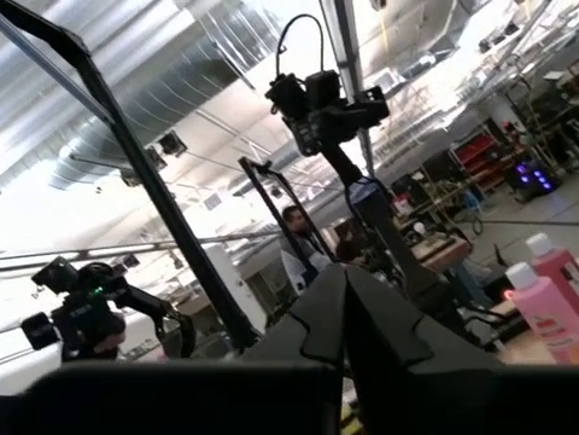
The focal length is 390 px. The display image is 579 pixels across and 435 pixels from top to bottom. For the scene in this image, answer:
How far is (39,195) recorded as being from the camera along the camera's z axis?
10.088 feet

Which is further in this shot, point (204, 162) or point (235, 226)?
point (235, 226)

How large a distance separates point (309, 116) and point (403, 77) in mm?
4810

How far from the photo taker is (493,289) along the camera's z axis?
88.30 inches

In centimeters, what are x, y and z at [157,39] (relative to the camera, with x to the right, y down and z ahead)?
(-77.4, -104.7, 233.0)

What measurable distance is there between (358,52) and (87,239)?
325.7cm

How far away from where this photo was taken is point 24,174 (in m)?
2.814

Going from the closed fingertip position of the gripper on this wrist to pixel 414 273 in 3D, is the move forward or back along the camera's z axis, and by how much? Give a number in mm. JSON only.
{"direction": "forward", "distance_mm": 634}

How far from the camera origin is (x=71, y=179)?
10.311ft

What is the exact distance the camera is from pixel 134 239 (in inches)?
191.61

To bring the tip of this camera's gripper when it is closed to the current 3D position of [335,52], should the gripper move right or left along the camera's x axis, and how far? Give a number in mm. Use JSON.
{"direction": "right", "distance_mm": 325}

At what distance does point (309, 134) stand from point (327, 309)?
54.7cm

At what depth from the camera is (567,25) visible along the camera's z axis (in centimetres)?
483.4

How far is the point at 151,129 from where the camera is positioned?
303.0 centimetres

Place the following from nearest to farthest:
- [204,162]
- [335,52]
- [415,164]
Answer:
[335,52]
[204,162]
[415,164]

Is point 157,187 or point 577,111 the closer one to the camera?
point 157,187

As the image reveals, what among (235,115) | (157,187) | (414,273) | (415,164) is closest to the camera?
(414,273)

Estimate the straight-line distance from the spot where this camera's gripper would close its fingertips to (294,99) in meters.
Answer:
0.600

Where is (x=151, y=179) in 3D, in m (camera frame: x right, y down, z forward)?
(-0.288, -0.079, 0.834)

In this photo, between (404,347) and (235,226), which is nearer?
(404,347)

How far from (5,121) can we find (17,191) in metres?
0.853

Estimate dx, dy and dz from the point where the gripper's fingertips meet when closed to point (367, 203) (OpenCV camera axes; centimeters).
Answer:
(15.5, -4.8, 74.2)

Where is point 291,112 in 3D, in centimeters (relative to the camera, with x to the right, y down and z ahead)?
(0.4, -17.8, 66.7)

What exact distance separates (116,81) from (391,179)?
3.572 metres

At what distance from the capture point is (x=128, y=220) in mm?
4367

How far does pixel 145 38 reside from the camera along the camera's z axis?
227.5 cm

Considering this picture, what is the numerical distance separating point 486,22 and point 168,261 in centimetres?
511.4
